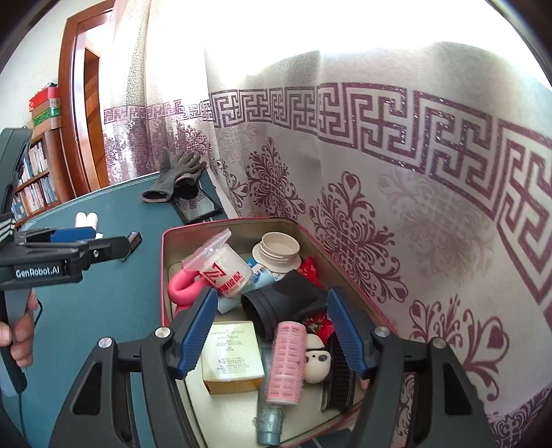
(1) the camera and the white lid at (276, 248) more than 0.21 m apart?
1. No
2. Yes
Solution: 2. Yes
(2) the camera and the bagged tape roll at (224, 265) more than 0.3 m apart?
1. Yes
2. No
Solution: 2. No
(3) the camera and the black cup at (276, 306) more than 0.08 m apart?
1. No
2. Yes
Solution: 2. Yes
(4) the camera and the black brush at (340, 375) more than 0.076 m apart?
1. No
2. Yes
Solution: 2. Yes
(5) the camera and the cream carton at (232, 354) more than 0.08 m apart?
1. Yes
2. No
Solution: 1. Yes
(6) the camera and the pink roller at (287, 362) more than 0.3 m apart?
1. Yes
2. No
Solution: 2. No
(7) Along the viewing direction, how far away is point (386, 281)?
1. 0.08 m
2. 0.22 m
3. 0.11 m
4. 0.16 m
Solution: 4. 0.16 m
(8) What's the 3D distance the pink roller at (287, 362) to the bagged tape roll at (224, 265)?
1. 0.02 m
2. 0.10 m
3. 0.01 m
4. 0.05 m
Solution: 2. 0.10 m
